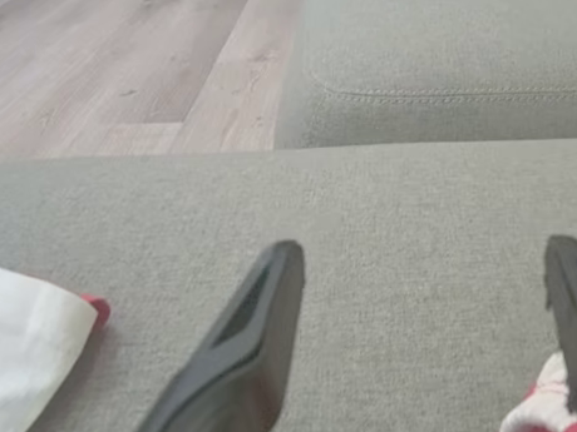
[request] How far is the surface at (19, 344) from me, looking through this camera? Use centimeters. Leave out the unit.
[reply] 21.2
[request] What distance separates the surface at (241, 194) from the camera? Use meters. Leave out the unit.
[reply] 0.323
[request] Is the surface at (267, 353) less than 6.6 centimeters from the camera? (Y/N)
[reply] N.
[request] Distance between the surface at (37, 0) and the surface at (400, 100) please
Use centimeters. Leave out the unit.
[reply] 186.6
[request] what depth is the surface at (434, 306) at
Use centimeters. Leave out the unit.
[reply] 22.9
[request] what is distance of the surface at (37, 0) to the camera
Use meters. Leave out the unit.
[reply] 2.061
